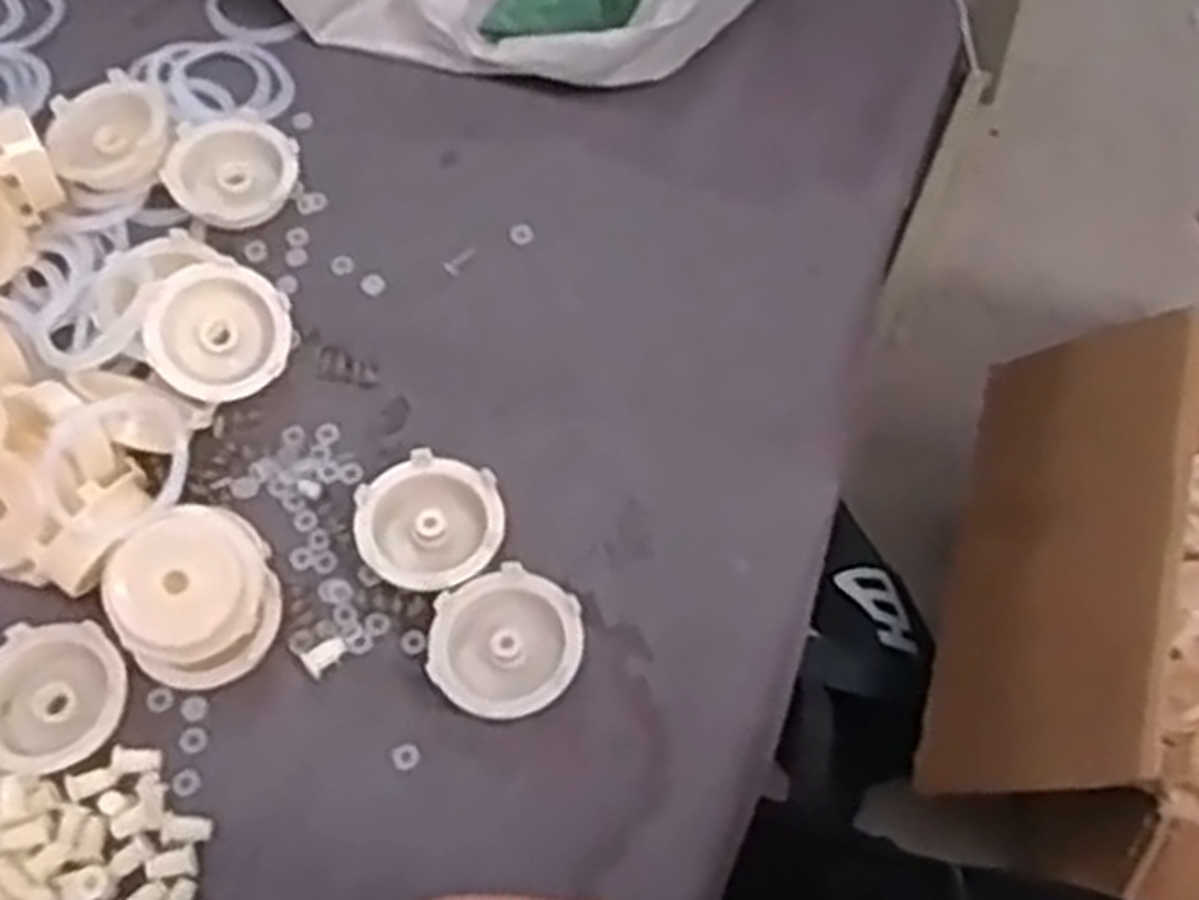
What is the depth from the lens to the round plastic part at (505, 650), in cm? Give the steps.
Opposite edges: (428, 638), (585, 638)
Physical size across the line of sight ≈ 5.7 cm
Apparent size = 585 - 428 = 157 px
Focal length ≈ 1350 px
Depth = focal length * physical size / apparent size = 1350 * 5.7 / 157 = 49.0 cm
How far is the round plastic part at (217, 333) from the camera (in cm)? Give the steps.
Opposite edges: (140, 333), (294, 333)
Physical size across the line of sight ≈ 6.1 cm
Apparent size = 294 - 140 = 154 px
Depth = focal length * physical size / apparent size = 1350 * 6.1 / 154 = 53.5 cm
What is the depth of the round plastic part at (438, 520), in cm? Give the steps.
Opposite edges: (352, 521), (506, 520)
Physical size across the line of sight ≈ 5.9 cm
Apparent size = sqrt((506 - 352)^2 + (521 - 520)^2) = 154 px
Depth = focal length * physical size / apparent size = 1350 * 5.9 / 154 = 51.7 cm
